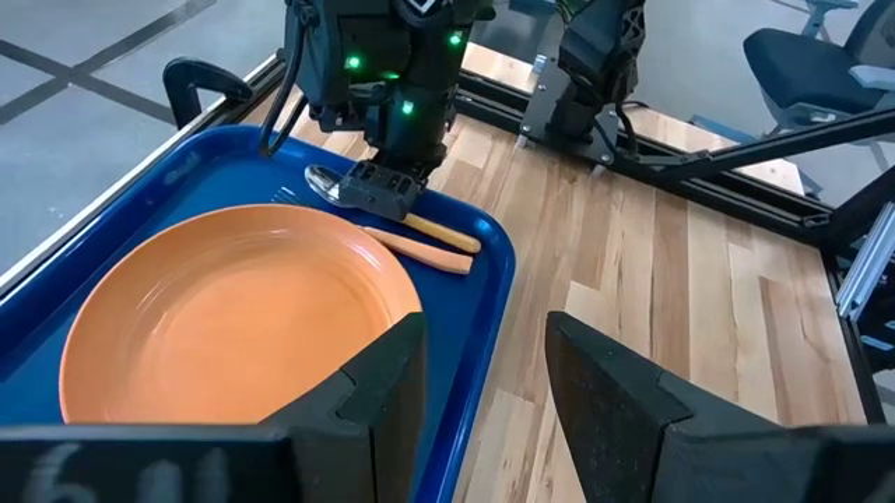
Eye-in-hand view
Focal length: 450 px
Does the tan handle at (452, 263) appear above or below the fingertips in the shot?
Above
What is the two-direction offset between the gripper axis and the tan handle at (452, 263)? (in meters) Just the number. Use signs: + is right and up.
(-0.010, -0.102)
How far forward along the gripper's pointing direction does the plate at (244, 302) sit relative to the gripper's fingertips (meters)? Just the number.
0.249
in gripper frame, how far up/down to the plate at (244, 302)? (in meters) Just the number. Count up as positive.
-0.112
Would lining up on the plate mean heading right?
No
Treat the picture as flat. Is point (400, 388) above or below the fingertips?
Below
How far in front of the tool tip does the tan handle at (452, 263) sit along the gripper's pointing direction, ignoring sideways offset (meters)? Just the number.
0.318
